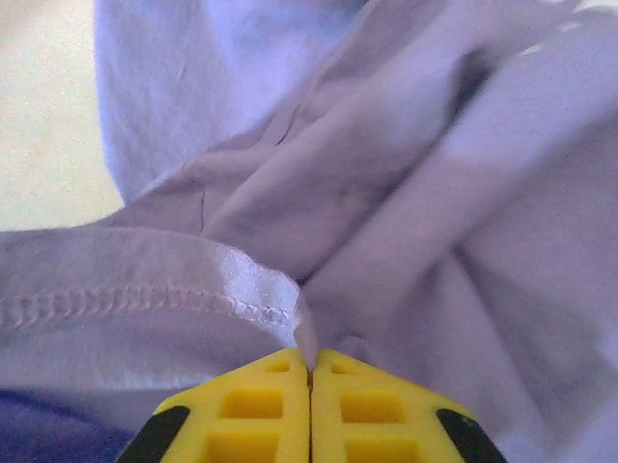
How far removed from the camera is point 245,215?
0.12 meters

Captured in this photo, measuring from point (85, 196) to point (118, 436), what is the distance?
11.3 cm

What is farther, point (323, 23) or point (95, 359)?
point (323, 23)

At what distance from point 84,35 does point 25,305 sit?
0.532 ft

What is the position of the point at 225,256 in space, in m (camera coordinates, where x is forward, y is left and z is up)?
(0.095, 0.020, -0.006)

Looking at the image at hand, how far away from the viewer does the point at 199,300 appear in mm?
97

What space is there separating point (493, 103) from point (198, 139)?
11.3 cm

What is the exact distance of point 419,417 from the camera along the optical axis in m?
0.06

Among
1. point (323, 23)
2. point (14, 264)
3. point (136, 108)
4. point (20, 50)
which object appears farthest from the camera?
point (20, 50)

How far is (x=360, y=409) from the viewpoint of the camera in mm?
72

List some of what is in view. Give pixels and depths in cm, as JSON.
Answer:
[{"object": "t-shirt", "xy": [385, 193], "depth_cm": 11.9}]

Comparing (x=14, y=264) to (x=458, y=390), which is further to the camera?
(x=458, y=390)

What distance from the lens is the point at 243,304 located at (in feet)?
0.32

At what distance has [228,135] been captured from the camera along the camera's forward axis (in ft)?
0.52

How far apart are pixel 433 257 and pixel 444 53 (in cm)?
5.6

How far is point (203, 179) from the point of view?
0.481 feet

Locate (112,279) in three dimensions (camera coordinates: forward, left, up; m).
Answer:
(0.092, 0.048, -0.012)

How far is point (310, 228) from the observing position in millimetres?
120
